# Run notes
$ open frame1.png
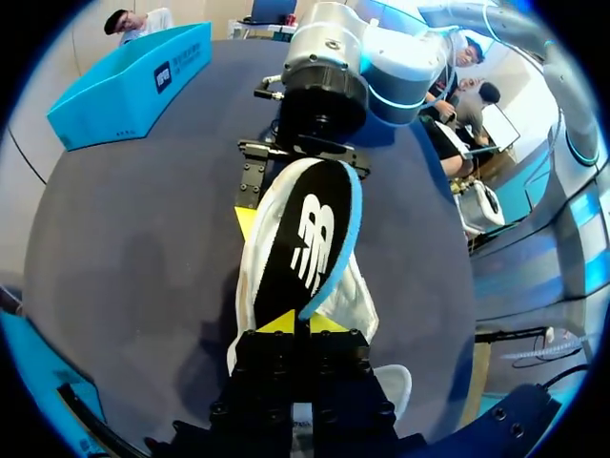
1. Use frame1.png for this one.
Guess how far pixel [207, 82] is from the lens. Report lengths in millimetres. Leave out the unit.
328
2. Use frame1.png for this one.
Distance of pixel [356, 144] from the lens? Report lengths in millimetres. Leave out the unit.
336
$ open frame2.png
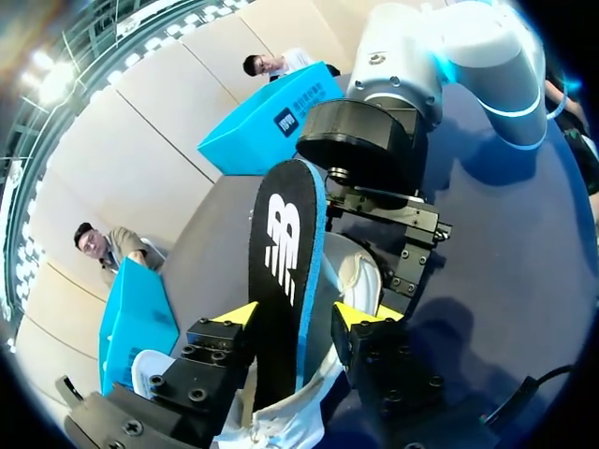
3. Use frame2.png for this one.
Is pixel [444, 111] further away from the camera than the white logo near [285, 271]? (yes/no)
yes
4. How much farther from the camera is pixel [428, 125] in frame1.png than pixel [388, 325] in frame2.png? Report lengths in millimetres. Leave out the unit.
764
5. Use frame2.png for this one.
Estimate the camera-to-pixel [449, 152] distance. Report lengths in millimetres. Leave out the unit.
218
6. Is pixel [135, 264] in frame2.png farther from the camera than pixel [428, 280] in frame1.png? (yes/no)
yes
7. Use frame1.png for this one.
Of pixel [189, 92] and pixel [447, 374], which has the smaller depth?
pixel [447, 374]
